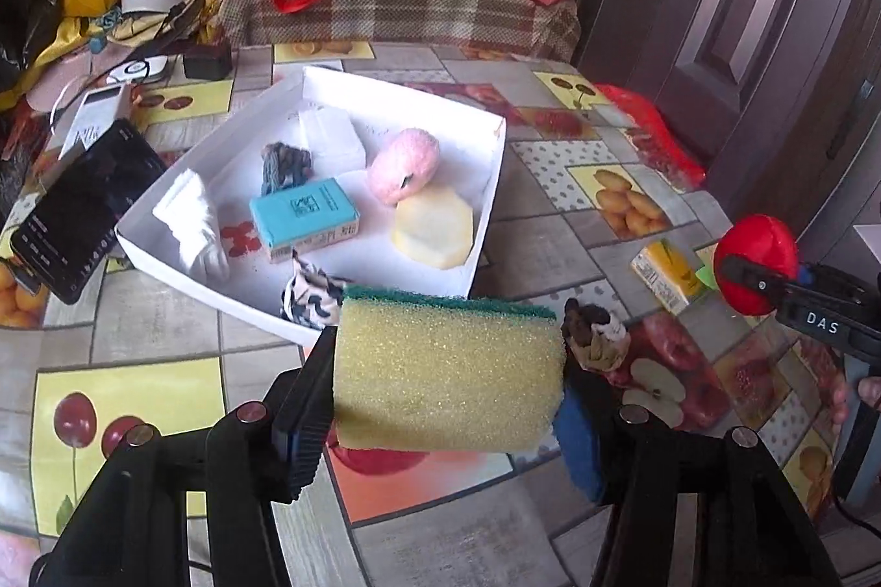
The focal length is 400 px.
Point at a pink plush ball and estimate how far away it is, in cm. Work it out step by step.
Pixel: (407, 163)
Edges: (375, 196), (434, 137)
Size in pixels = √((434 - 375)² + (196 - 137)²) = 83 px
Actual size ≈ 6.8 cm
Depth = focal length × actual size / size in pixels = 400 × 6.8 / 83 = 32.8 cm
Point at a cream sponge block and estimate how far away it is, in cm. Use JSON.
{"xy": [425, 372], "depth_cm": 8.6}
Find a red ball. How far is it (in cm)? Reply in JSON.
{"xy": [764, 240], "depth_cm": 20.4}
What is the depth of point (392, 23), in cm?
67.9
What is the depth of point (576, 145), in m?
0.494
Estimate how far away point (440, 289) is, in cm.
29.2
